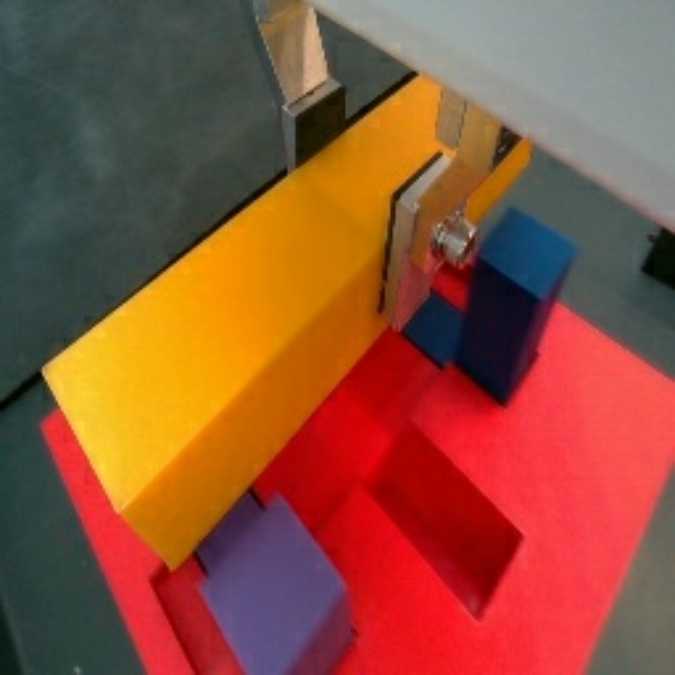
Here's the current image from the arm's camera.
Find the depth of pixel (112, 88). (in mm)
around 317 mm
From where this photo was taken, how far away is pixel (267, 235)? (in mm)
around 119 mm
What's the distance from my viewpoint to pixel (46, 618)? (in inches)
around 8.6 in
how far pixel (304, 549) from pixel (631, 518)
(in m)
around 0.140 m
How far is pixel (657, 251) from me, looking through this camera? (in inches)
around 11.3 in
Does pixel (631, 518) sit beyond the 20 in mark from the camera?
nope
